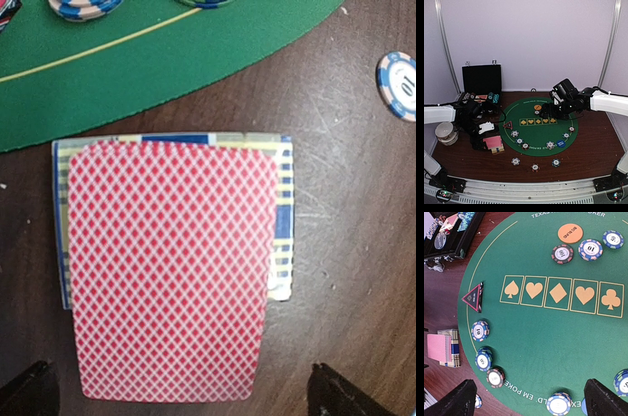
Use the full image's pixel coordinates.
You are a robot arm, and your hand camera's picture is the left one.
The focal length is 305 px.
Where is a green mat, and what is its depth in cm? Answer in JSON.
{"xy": [152, 81], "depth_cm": 12.0}
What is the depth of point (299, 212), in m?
0.129
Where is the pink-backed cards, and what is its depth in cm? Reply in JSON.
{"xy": [171, 272], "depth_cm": 9.4}
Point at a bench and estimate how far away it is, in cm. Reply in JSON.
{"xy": [370, 272], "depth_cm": 13.3}
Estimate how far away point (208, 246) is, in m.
0.093
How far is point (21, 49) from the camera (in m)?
0.116
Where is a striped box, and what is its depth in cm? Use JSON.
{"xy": [285, 226], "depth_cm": 10.9}
